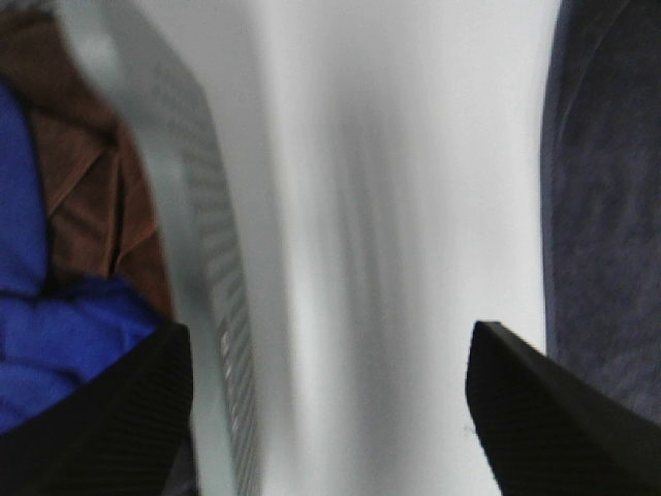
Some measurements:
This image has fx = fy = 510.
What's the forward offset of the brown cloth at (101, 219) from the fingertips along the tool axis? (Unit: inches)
5.5 inches

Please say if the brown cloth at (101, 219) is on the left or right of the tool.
left

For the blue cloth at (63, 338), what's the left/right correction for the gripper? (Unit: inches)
4.7 inches to the left

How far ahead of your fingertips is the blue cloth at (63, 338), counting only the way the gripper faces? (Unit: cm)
10.0 centimetres

